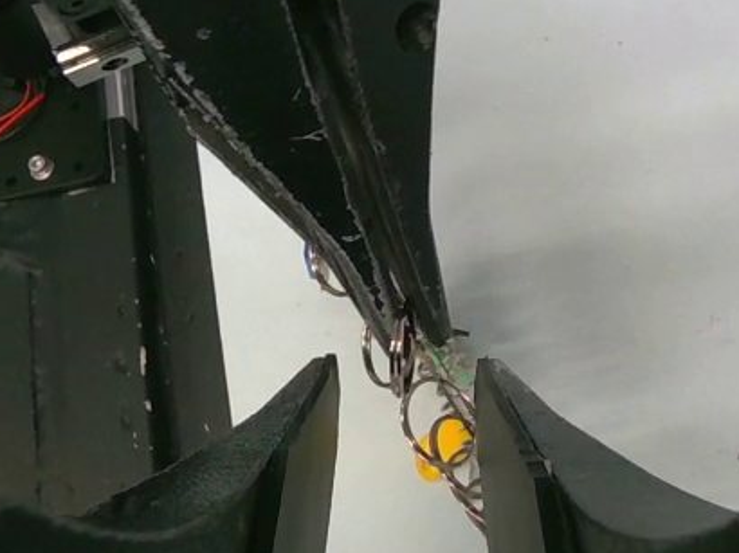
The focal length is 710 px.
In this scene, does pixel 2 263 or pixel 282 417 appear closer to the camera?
pixel 282 417

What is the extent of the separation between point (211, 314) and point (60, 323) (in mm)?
82

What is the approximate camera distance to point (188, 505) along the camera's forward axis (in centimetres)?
7.4

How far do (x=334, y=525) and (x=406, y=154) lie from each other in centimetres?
26.1

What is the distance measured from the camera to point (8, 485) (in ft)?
1.22

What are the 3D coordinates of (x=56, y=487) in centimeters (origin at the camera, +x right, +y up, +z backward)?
(-16.0, -10.9, -36.8)

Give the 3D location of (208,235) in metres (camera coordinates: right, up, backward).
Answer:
(-0.091, 0.023, -0.407)

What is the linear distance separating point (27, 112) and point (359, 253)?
13.91 inches

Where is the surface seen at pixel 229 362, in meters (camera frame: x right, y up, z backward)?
(-0.074, -0.046, -0.381)

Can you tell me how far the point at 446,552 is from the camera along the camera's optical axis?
0.34 meters

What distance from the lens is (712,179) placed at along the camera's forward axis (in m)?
0.39

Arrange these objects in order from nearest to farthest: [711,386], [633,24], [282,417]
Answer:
[282,417] < [711,386] < [633,24]

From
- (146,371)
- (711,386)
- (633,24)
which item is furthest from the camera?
(633,24)

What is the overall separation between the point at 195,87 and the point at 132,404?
0.30m

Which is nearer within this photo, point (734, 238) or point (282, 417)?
point (282, 417)

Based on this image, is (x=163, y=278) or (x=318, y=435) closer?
(x=318, y=435)

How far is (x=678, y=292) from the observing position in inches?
14.56

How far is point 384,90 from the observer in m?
0.13

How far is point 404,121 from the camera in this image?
136 mm

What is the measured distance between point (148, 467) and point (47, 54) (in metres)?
0.24

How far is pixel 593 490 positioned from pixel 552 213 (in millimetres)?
329

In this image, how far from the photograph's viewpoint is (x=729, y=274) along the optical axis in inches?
14.56

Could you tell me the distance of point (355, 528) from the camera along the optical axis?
351 millimetres
